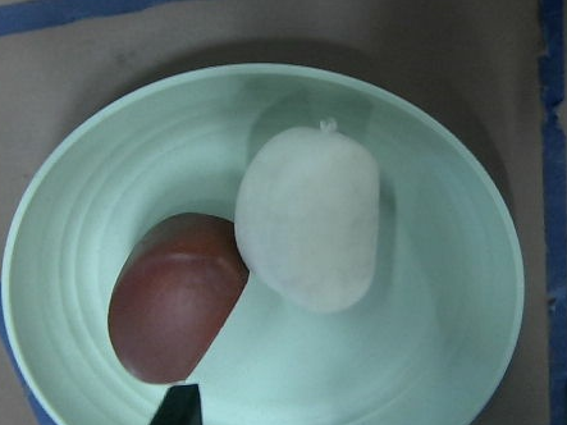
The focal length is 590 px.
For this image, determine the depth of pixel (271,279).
Approximately 8.3 in.

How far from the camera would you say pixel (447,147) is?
About 8.0 in.

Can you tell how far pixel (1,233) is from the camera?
Close to 9.8 in.

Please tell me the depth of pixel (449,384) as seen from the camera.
Maybe 10.1 in.

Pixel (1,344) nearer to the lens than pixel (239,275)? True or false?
False

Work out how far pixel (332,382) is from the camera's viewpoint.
10.8 in.

